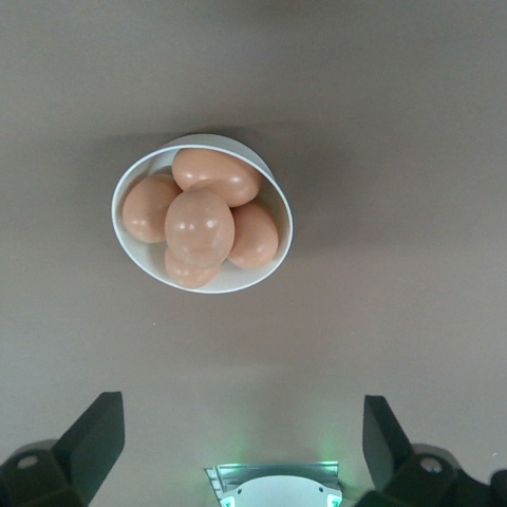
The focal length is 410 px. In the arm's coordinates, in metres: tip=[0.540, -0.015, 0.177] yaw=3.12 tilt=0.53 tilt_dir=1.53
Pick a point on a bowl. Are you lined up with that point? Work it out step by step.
Bowl: at (232, 279)
Going straight down, the gripper lands at: (257, 212)
Offset right in the image ≈ -0.021 m
Offset up in the image ≈ -0.055 m
Image right, in the arm's axes = (cos(yaw), sin(yaw)) = (cos(3.12), sin(3.12)) = (-1.000, 0.022)
Image up, in the arm's axes = (-sin(yaw), cos(yaw)) = (-0.022, -1.000)
Move = offset right × image right + offset up × image up = -0.021 × (-1.000, 0.022) + (-0.055) × (-0.022, -1.000) = (0.022, 0.055) m
Goal = tip + move = (0.540, -0.015) + (0.022, 0.055) = (0.562, 0.040) m
Length of the move = √(0.022² + 0.055²) = 0.059 m
Lined up (within 0.02 m)? 0.059 ≥ 0.02, so no
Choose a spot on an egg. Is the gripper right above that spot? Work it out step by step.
Egg: at (200, 168)
Going straight down, the gripper lands at: (257, 212)
Offset right in the image ≈ -0.034 m
Offset up in the image ≈ 0.036 m
Image right, in the arm's axes = (cos(yaw), sin(yaw)) = (cos(3.12), sin(3.12)) = (-1.000, 0.022)
Image up, in the arm's axes = (-sin(yaw), cos(yaw)) = (-0.022, -1.000)
Move = offset right × image right + offset up × image up = -0.034 × (-1.000, 0.022) + 0.036 × (-0.022, -1.000) = (0.033, -0.037) m
Goal = tip + move = (0.540, -0.015) + (0.033, -0.037) = (0.573, -0.052) m
Length of the move = √(0.033² + (-0.037)²) = 0.050 m
Lined up (within 0.02 m)? 0.050 ≥ 0.02, so no
